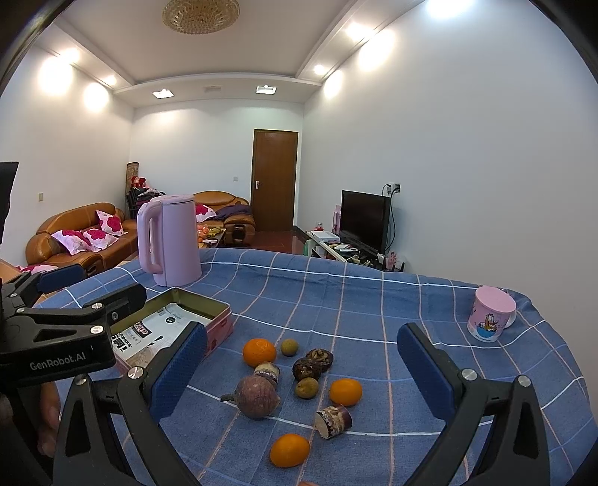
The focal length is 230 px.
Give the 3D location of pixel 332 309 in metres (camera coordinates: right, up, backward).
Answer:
(0.063, -0.108, -0.462)

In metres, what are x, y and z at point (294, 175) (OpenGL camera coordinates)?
(-0.134, 1.648, -4.441)

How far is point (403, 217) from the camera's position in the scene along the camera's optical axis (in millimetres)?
1624

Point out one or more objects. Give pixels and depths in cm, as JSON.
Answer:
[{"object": "pink cartoon mug", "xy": [492, 314], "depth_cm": 31.1}, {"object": "round purple fruit", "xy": [257, 396], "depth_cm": 20.2}]

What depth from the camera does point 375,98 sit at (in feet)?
5.726

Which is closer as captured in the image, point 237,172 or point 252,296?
point 252,296

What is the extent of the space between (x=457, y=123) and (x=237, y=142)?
3910 millimetres

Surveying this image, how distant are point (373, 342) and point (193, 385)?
29.1 cm

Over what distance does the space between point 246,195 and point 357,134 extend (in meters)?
2.683

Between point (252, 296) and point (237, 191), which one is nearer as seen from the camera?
point (252, 296)

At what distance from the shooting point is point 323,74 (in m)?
2.712

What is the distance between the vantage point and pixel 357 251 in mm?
1946

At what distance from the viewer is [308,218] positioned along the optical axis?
3934 mm

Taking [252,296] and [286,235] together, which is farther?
[286,235]

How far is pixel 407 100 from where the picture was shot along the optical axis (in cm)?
134.0

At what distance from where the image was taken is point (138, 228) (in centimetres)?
40.2

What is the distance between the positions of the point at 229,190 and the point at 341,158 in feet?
7.928

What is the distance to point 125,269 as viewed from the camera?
0.493 meters
